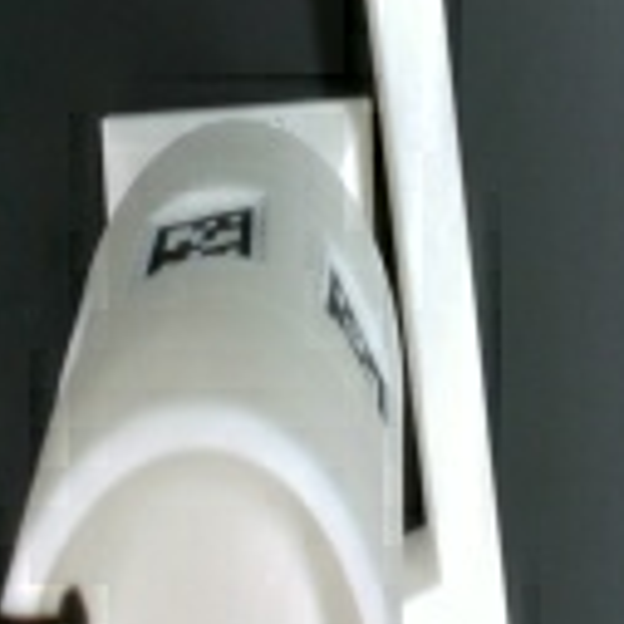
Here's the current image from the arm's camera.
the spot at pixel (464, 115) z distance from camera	26.7 centimeters
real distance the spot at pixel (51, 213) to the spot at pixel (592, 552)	20.4 centimeters
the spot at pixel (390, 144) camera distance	23.8 centimeters
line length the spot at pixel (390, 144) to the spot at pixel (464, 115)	4.2 centimeters
